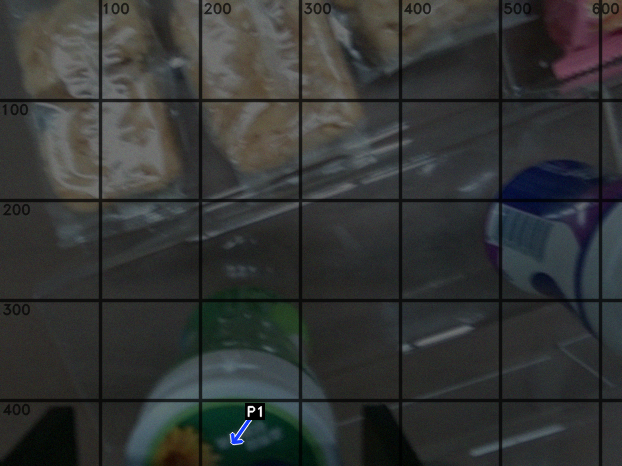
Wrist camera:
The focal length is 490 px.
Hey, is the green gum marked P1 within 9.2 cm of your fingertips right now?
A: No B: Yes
B
